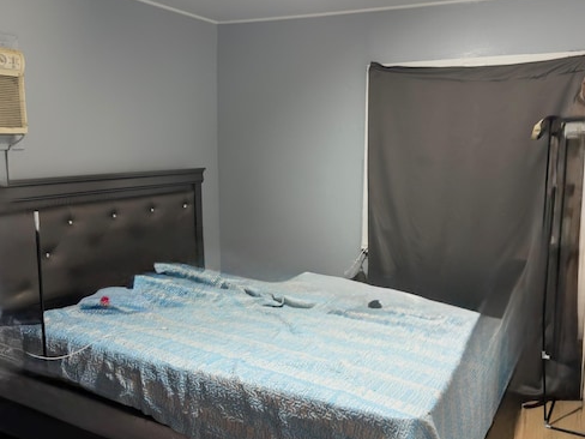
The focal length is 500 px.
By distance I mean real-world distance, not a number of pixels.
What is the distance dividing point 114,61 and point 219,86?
0.78 m

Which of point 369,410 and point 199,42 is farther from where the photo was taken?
point 199,42

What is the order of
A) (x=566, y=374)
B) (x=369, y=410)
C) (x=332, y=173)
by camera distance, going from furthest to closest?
(x=332, y=173) > (x=566, y=374) > (x=369, y=410)

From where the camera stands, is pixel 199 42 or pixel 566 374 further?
pixel 199 42

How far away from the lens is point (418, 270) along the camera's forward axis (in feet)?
8.62

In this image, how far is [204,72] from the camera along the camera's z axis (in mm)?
3087

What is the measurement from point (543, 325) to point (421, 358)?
103cm

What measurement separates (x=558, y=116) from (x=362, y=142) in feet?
3.30

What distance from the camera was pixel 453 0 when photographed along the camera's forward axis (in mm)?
2446

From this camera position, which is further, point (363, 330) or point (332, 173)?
point (332, 173)

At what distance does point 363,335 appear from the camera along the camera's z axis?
2017 mm

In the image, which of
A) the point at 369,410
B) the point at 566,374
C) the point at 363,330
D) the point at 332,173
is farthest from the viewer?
the point at 332,173

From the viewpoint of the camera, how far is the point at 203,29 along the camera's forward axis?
303 centimetres

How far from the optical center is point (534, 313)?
244 centimetres

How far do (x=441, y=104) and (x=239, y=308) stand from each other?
4.77 ft

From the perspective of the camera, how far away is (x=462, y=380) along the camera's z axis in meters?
1.67

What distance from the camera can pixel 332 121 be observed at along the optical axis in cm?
288

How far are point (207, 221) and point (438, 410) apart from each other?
2.03 m

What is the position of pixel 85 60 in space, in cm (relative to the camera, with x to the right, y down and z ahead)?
(-97, -75, 240)

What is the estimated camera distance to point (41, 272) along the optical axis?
2.03m

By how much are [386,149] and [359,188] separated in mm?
282

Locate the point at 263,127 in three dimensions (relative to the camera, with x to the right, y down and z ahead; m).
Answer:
(-0.18, -0.57, 3.10)

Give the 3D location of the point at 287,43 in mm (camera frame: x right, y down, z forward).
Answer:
(-30, -1047, 2941)
